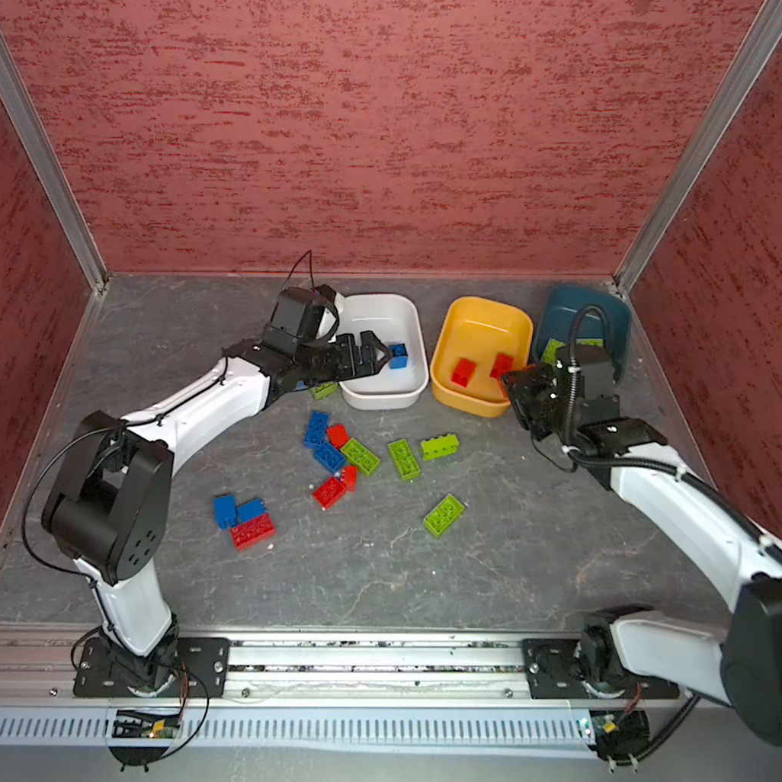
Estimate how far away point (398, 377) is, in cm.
106.1
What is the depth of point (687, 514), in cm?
51.1
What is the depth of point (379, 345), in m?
0.84
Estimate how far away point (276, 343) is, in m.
0.72
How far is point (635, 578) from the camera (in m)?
0.84
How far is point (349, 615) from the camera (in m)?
0.80
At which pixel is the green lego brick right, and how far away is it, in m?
(447, 444), 0.955 m
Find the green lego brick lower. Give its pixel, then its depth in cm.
(443, 517), 88.2 cm
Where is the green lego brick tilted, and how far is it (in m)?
(358, 453), 0.945 m
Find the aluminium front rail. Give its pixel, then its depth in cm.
(461, 668), 76.8 cm
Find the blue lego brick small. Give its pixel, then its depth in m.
(253, 509), 0.891 m
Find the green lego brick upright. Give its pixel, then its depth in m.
(402, 453), 0.954 m
